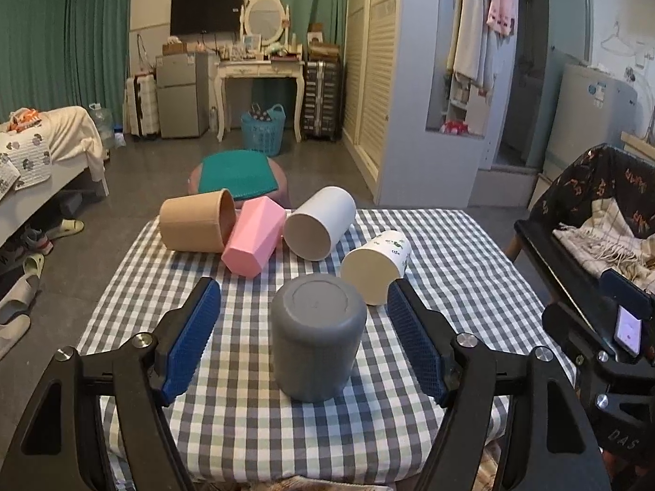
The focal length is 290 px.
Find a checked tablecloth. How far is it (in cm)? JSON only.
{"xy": [446, 261], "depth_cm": 38.1}
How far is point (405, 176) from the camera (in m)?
1.481
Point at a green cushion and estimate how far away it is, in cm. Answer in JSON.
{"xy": [238, 178], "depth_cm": 70.7}
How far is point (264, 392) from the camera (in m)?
0.216
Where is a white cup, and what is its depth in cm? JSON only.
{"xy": [320, 228], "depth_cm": 35.1}
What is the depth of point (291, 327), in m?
0.175
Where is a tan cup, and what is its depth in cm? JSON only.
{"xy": [197, 225], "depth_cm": 33.8}
